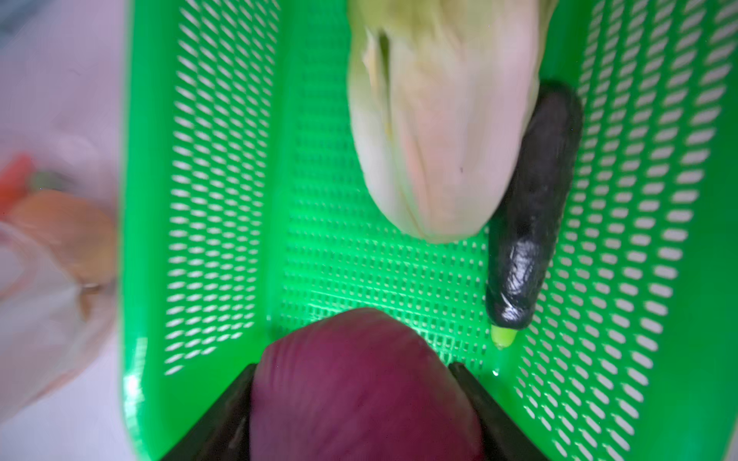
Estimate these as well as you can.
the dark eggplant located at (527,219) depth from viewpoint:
15.3 centimetres.
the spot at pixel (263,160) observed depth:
20.0 centimetres.
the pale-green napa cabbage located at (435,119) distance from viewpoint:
11.2 centimetres.
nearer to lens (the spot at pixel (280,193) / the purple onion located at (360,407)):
The purple onion located at (360,407).
